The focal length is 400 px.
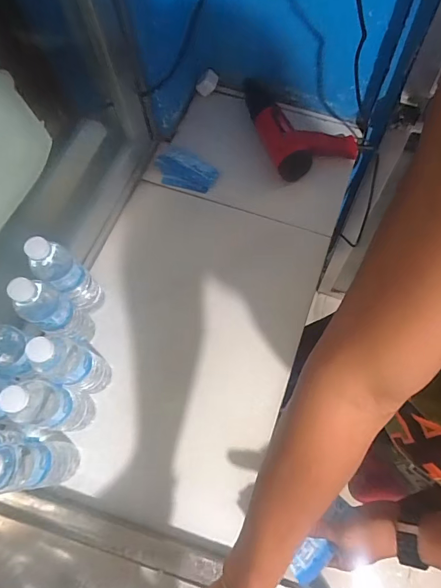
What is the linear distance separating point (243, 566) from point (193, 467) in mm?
270

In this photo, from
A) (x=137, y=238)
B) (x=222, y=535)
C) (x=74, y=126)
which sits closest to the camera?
(x=222, y=535)

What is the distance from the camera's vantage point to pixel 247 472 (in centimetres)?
64.6

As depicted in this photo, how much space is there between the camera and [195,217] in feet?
2.72

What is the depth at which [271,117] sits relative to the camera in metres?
0.80

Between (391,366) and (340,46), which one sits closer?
(391,366)

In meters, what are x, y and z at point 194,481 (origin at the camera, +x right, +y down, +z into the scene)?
(-0.037, 0.298, 0.646)

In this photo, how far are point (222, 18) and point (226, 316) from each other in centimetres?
57.5

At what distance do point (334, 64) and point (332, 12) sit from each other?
11.0 cm

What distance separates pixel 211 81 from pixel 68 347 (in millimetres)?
698

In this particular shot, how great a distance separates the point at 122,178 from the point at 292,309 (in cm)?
45.0

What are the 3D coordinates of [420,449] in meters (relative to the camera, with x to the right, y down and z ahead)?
(0.221, 0.170, 0.418)

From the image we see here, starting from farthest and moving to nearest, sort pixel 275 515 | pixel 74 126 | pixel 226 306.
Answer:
pixel 74 126 > pixel 226 306 > pixel 275 515

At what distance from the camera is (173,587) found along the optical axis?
0.56 meters

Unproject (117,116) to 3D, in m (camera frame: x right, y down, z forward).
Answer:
(-0.193, -0.343, 0.792)

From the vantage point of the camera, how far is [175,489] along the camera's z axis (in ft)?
2.11

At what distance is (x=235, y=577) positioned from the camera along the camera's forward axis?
39.6cm

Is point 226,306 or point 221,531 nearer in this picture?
point 221,531

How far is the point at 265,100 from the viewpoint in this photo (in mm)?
925

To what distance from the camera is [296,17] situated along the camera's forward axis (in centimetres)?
74.0

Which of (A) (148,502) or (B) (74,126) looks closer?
(A) (148,502)

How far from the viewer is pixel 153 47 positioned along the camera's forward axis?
0.76m

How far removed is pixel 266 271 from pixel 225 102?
1.494 ft
